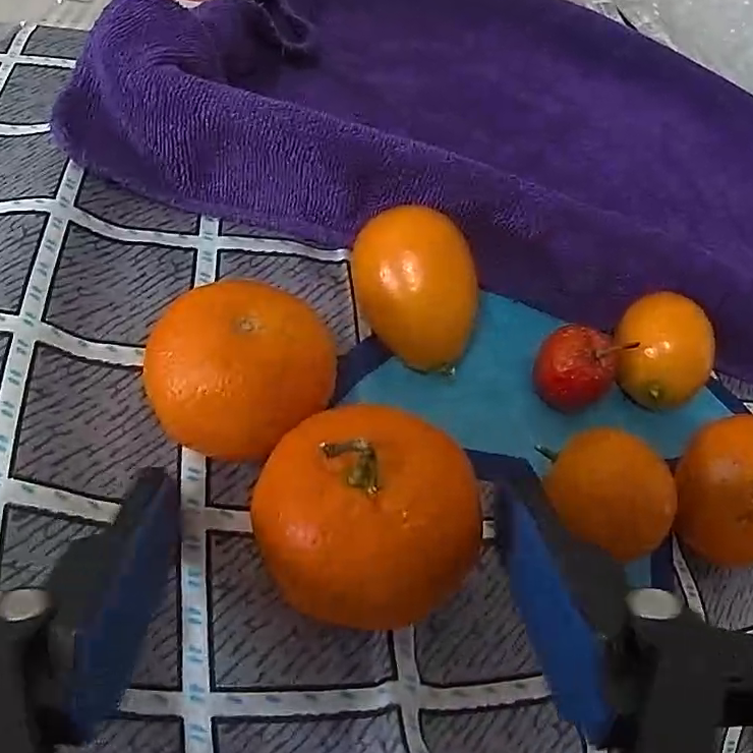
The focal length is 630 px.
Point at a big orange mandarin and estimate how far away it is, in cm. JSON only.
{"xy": [368, 515], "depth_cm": 9.6}
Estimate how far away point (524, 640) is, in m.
0.118
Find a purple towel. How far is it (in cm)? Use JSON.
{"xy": [502, 125], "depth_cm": 24.3}
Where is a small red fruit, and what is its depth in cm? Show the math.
Location: (573, 367)
Edges: (561, 411), (589, 328)
Apparent size = √((589 − 561)² + (411 − 328)²) = 88 px
True size ≈ 2.3 cm
Depth = focal length × true size ÷ apparent size = 630 × 2.3 ÷ 88 = 16.5 cm
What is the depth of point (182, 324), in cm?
12.1
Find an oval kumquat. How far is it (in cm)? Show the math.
Location: (415, 287)
Edges: (403, 205), (431, 372)
Apparent size = √((431 − 403)² + (372 − 205)²) = 169 px
True size ≈ 4.2 cm
Depth = focal length × true size ÷ apparent size = 630 × 4.2 ÷ 169 = 15.7 cm
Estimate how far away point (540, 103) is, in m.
0.269
